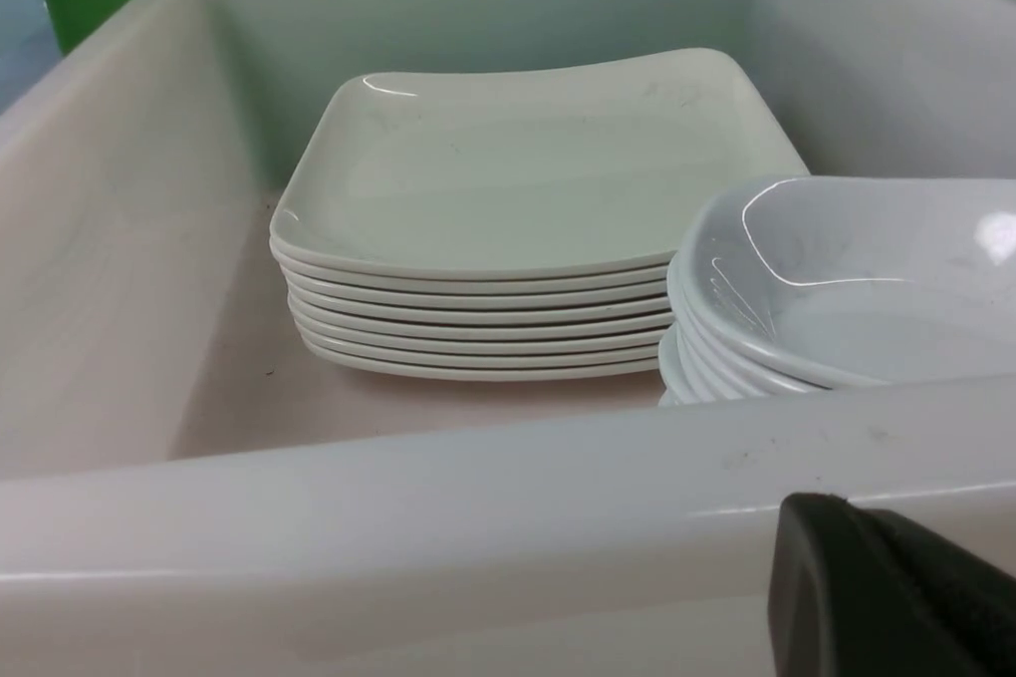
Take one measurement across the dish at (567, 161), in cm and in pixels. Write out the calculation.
Actual size ≈ 23.7 cm
Opposite edges: (285, 189), (793, 150)
Size in the image = sqrt((793 - 285)^2 + (189 - 150)^2) = 509 px
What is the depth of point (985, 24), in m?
0.361
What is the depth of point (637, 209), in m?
0.418
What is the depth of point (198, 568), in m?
0.134
